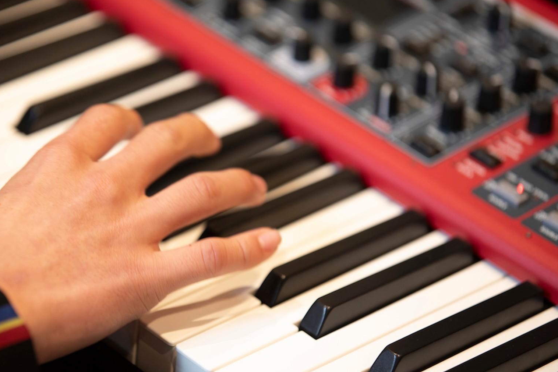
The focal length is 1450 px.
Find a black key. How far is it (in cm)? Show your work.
Location: (340, 257)
Opposite edges: (256, 295), (427, 220)
Apparent span = √((427 − 256)² + (295 − 220)²) = 187 px
Physical span ≈ 8.9 cm
Distance from the camera = focal length × physical span ÷ apparent span = 1450 × 8.9 ÷ 187 = 69.0 cm
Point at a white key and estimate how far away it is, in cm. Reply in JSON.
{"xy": [265, 327], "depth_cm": 65.8}
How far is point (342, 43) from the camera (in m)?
0.80
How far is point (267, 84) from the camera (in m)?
0.78
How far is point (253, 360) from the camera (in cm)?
64.1
